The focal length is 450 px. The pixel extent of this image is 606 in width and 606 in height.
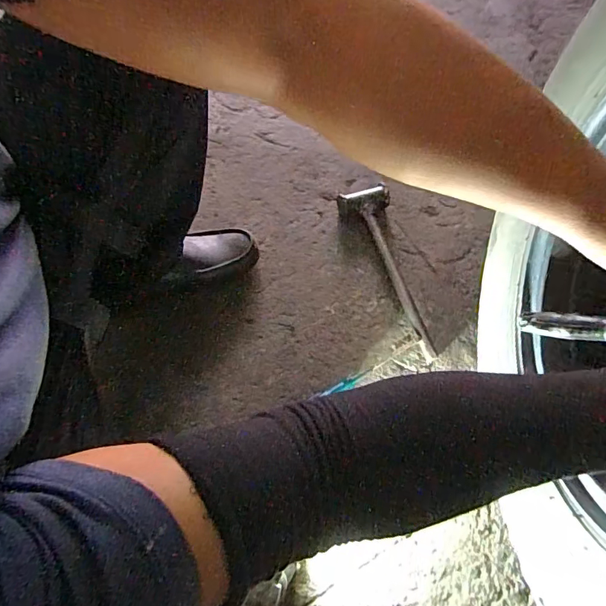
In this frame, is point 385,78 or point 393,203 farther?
point 393,203

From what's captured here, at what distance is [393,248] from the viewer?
85.0 centimetres

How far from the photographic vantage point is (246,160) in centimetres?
95.2

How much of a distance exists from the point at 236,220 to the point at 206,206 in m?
0.07

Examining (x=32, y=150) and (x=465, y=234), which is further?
(x=465, y=234)

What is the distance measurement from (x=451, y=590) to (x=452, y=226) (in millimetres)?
615

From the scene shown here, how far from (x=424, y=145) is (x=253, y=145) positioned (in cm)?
74.6

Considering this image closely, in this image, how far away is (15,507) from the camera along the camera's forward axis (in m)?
0.21

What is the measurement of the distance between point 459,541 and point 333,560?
0.19 meters

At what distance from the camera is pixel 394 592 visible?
62.3 centimetres

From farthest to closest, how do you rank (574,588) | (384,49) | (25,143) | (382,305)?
(382,305), (25,143), (574,588), (384,49)

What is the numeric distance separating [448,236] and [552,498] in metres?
0.54

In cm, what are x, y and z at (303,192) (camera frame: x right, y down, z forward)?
(0.2, -22.6, 91.7)

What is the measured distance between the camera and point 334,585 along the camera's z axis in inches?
24.52

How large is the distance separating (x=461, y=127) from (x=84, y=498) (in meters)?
0.30

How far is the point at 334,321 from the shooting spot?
31.20 inches

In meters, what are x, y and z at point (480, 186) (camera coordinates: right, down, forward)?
(0.119, -0.079, 0.300)

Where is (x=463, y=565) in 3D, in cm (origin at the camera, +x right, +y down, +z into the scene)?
(23.0, 37.5, 63.9)

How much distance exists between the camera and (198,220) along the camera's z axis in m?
0.88

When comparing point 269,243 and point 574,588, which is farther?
point 269,243

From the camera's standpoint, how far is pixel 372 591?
0.62m

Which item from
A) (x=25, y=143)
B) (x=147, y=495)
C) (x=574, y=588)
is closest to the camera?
(x=147, y=495)

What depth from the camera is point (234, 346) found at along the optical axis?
76.3 cm
